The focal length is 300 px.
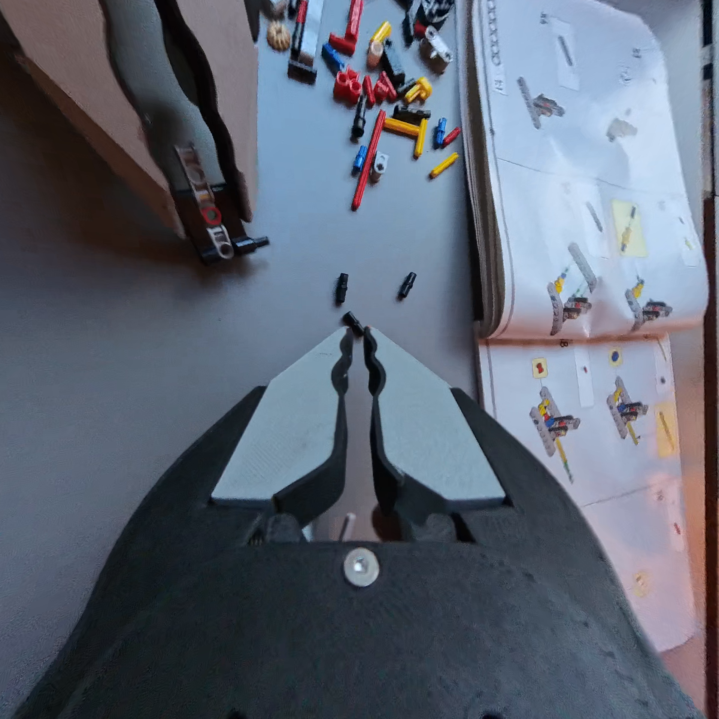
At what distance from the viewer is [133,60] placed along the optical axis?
14.7cm

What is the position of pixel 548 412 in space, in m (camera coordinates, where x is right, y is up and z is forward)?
(0.134, -0.038, 0.214)

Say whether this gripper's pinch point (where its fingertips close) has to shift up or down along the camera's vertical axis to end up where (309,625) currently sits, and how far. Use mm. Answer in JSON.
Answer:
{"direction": "down", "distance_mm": 52}

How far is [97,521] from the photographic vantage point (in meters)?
0.139

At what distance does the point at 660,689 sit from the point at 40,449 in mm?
204

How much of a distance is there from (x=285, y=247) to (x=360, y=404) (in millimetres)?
99

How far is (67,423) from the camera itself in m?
0.136

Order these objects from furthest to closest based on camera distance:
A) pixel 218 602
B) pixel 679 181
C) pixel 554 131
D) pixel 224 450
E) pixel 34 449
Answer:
pixel 679 181
pixel 554 131
pixel 34 449
pixel 224 450
pixel 218 602

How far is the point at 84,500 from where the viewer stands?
0.138 meters

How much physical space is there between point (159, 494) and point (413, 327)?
15.5 centimetres

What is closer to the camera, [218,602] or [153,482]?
[218,602]

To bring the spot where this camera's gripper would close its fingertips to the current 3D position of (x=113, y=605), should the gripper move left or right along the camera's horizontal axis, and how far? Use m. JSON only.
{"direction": "left", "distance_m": 0.039}

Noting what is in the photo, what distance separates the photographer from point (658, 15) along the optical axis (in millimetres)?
266

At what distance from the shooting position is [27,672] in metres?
0.130

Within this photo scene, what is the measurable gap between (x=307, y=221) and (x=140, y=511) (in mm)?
156

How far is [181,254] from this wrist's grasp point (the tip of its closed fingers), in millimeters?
97

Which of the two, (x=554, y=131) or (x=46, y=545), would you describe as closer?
(x=46, y=545)

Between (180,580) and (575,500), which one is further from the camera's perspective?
(575,500)

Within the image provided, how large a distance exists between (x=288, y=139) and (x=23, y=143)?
0.389 ft

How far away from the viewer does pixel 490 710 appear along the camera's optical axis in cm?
3.7

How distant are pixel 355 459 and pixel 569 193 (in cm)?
23.0

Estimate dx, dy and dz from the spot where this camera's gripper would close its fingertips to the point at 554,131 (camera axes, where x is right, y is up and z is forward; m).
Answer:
(0.139, 0.148, 0.062)

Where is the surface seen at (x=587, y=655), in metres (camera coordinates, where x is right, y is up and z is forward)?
(0.031, -0.040, 0.041)

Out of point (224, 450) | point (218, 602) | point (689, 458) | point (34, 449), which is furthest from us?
point (689, 458)

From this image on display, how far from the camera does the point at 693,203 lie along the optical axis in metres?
0.275

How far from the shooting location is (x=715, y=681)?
0.275 meters

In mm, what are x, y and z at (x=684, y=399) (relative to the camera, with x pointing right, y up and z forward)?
(287, -35, 266)
